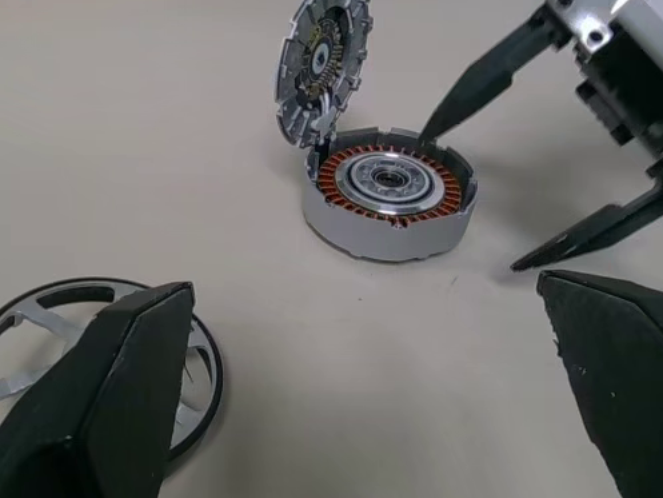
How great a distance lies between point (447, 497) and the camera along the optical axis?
16.7 centimetres

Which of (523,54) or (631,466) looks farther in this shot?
(523,54)

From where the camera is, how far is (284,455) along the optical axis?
168 mm

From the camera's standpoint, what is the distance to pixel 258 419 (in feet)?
0.578

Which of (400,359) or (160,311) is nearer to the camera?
(160,311)

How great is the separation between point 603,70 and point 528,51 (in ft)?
0.126

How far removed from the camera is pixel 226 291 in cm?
21.7

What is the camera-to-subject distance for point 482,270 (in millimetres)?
249

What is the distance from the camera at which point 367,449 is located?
174mm

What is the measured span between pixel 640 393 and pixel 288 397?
0.127 meters

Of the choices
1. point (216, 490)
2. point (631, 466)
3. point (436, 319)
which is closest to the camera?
point (631, 466)

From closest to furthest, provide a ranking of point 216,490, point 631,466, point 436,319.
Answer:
1. point 631,466
2. point 216,490
3. point 436,319

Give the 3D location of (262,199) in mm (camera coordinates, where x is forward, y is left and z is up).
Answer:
(265, 35, 25)

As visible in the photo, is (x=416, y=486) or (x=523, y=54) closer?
(x=416, y=486)

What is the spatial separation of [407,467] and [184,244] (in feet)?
0.431

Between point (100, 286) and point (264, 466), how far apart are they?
88mm

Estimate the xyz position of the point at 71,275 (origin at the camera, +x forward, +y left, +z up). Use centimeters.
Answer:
(21.1, 10.6, -1.1)

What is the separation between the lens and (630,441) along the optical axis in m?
0.078

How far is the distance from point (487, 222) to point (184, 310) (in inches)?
8.29

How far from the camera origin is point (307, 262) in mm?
237

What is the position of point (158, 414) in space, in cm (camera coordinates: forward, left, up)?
(8.2, 2.7, -2.6)

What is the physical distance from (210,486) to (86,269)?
0.107m

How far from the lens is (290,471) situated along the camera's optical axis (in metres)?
0.165
